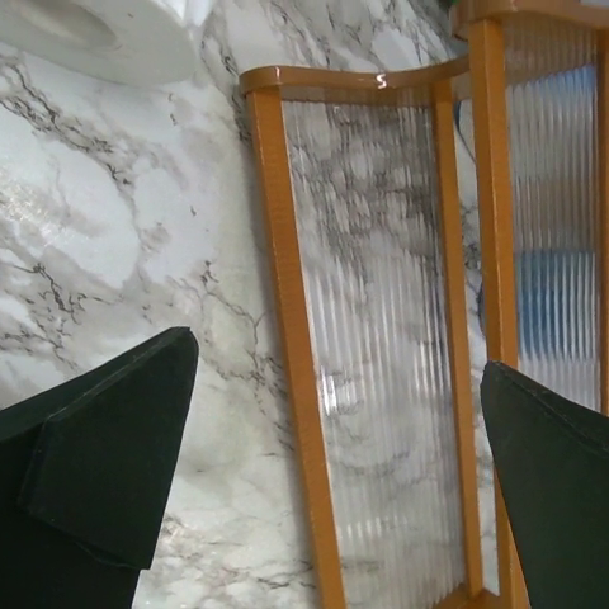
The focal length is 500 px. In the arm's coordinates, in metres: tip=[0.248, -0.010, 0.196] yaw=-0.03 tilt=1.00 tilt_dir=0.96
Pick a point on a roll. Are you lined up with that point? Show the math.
Roll: at (140, 43)
Spot straight below the gripper: (136, 319)
Offset right in the picture ≈ -0.014 m
Offset up in the picture ≈ 0.130 m
Picture right, in the arm's axes = (cos(yaw), sin(yaw)) = (cos(-0.03), sin(-0.03)) = (1.000, -0.030)
Picture up, in the arm's axes = (-sin(yaw), cos(yaw)) = (0.030, 1.000)
Move = offset right × picture right + offset up × picture up = -0.014 × (1.000, -0.030) + 0.130 × (0.030, 1.000) = (-0.010, 0.130) m
Goal = tip + move = (0.248, -0.010) + (-0.010, 0.130) = (0.238, 0.120) m
Length of the move = √((-0.010)² + 0.130²) = 0.130 m
Lined up (within 0.02 m)? 0.130 ≥ 0.02, so no
